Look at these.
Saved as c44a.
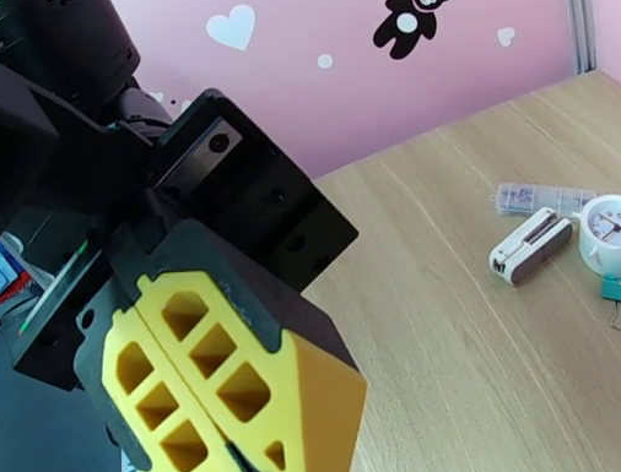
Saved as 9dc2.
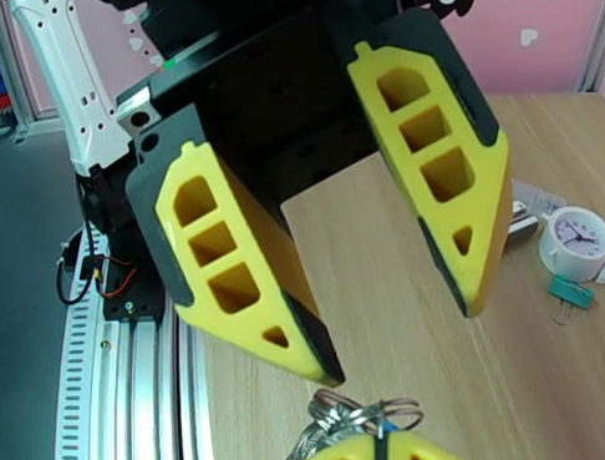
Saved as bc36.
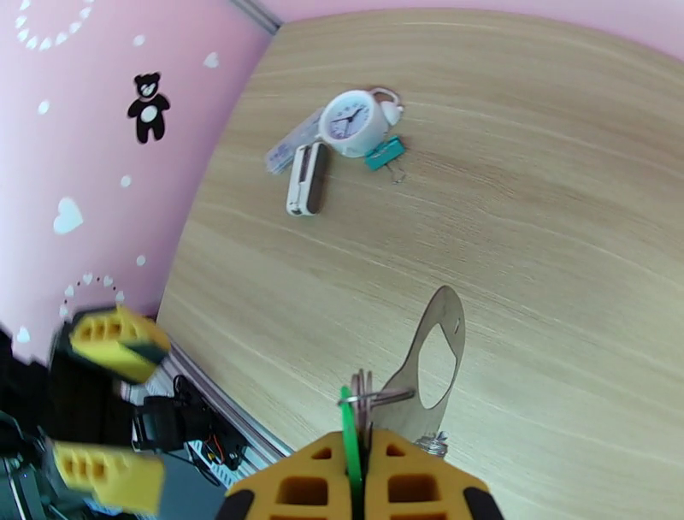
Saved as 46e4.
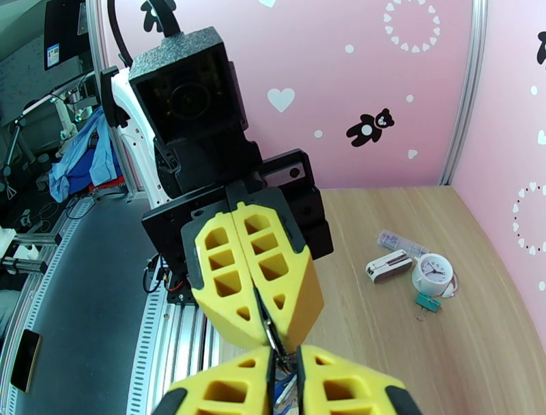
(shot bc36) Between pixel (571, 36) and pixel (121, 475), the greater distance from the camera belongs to pixel (571, 36).
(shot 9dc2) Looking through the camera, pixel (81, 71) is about 0.432 metres away.
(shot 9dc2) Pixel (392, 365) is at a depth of 0.503 metres.
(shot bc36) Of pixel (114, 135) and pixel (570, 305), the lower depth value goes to pixel (570, 305).
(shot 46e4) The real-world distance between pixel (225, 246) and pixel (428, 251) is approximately 0.600 metres.
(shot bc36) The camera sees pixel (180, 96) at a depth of 0.613 metres.
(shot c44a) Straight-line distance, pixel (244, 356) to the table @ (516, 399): 0.394 metres.
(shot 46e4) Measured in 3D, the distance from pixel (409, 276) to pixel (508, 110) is 0.525 metres.
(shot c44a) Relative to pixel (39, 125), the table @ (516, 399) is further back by 0.329 metres.
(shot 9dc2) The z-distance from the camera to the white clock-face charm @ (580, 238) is 0.564 metres.
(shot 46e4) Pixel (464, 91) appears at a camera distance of 0.683 metres.
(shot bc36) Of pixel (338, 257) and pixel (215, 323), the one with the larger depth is pixel (215, 323).
